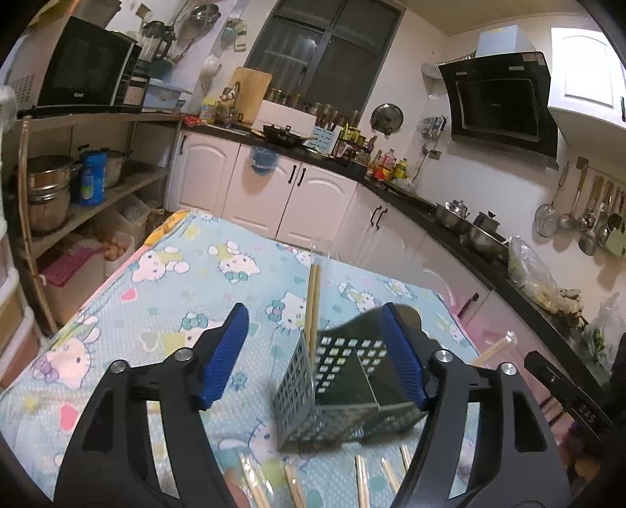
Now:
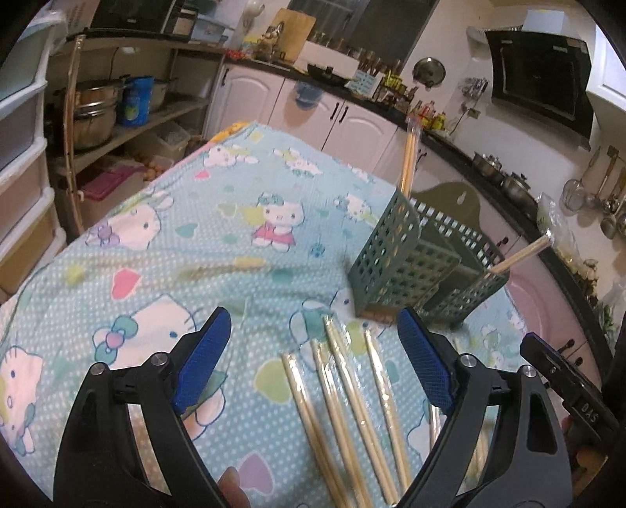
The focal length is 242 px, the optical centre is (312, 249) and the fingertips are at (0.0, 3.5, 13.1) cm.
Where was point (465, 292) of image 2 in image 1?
[402, 416]
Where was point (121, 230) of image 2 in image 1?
[58, 365]
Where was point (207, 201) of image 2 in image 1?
[131, 331]
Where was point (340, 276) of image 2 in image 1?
[263, 407]
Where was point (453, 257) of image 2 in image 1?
[368, 407]
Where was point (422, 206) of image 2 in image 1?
[341, 341]
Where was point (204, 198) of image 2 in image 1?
[128, 326]
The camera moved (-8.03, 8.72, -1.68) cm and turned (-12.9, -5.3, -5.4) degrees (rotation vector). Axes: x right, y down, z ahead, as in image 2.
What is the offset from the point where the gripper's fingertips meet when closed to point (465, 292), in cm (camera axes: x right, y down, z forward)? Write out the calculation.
Same point in image 1: (402, 416)
Lens distortion: too large to triangulate
Depth ≈ 24.0 cm
Right of the camera ≈ 18.0 cm
Down from the camera ≈ 5.0 cm
Offset = (right, down, depth) - fingertips = (18.0, 5.0, 24.0) - (0.0, 3.5, 13.1) = (18.0, 1.5, 10.9) cm
Between the fingers? no
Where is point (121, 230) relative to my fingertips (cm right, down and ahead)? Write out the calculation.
Same point in image 1: (58, 365)
Lens distortion: too large to triangulate
Depth ≈ 19.0 cm
Right of the camera ≈ -19.6 cm
Down from the camera ≈ -2.0 cm
Offset = (right, down, depth) - fingertips = (-19.6, -2.0, 19.0) - (0.0, 3.5, 13.1) = (-19.6, -5.5, 5.9) cm
Between the fingers? no
